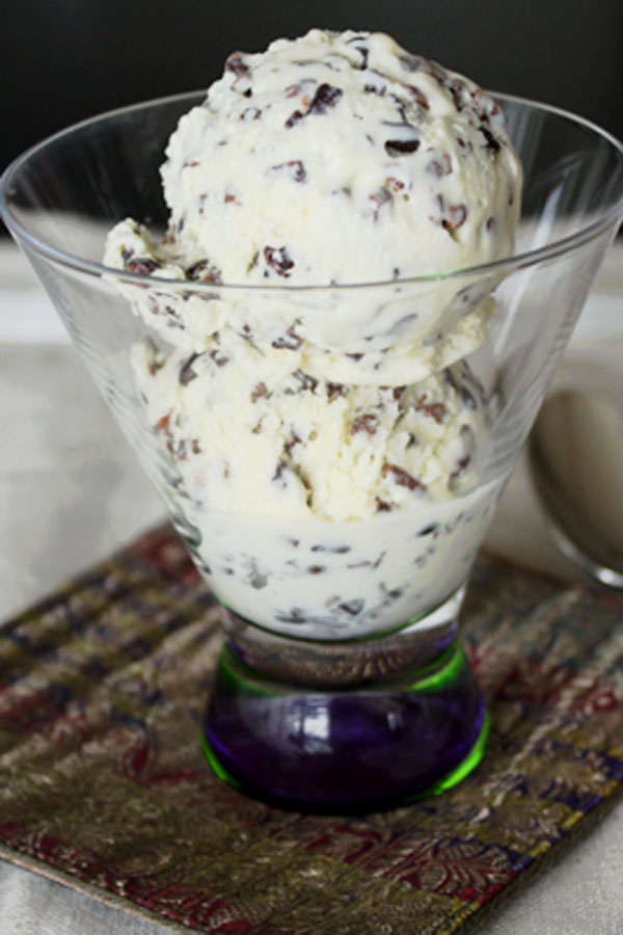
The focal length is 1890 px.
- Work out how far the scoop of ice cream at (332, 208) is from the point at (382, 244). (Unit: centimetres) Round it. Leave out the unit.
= 1
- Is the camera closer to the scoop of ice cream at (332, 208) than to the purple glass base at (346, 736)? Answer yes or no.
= Yes.
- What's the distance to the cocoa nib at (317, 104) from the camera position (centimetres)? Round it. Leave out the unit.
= 28
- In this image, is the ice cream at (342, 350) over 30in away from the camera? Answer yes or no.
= No.
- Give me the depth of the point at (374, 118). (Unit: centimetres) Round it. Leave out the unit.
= 28
